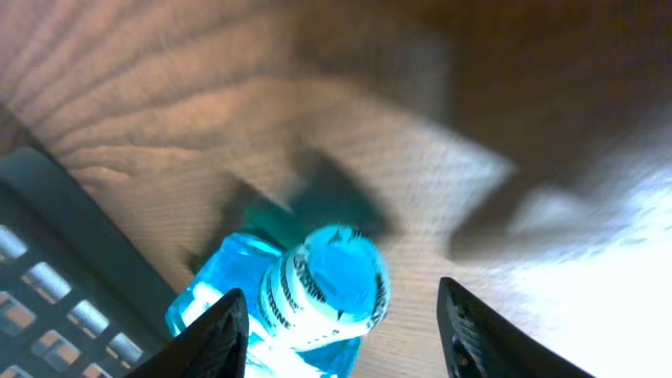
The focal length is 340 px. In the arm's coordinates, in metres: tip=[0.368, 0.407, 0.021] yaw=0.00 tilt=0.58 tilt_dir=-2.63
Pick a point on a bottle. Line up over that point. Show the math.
Bottle: pixel (316, 287)
Spot straight below the gripper: (332, 312)
Gap right in the picture: about -0.005 m
Gap up in the picture: about 0.008 m
Picture right, in the arm's axes = (cos(yaw), sin(yaw)) = (cos(0.00), sin(0.00)) = (1.000, 0.000)
Picture up, in the arm's axes = (-sin(yaw), cos(yaw)) = (0.000, 1.000)
Move = gap right * picture right + gap up * picture up = -0.005 * (1.000, 0.000) + 0.008 * (0.000, 1.000) = (-0.005, 0.008) m
Goal = tip + move = (0.368, 0.407) + (-0.005, 0.008) = (0.363, 0.415) m
Distance to move = sqrt((-0.005)^2 + 0.008^2) = 0.009 m
Lined up before moving (within 0.02 m)? 0.009 < 0.02, so yes
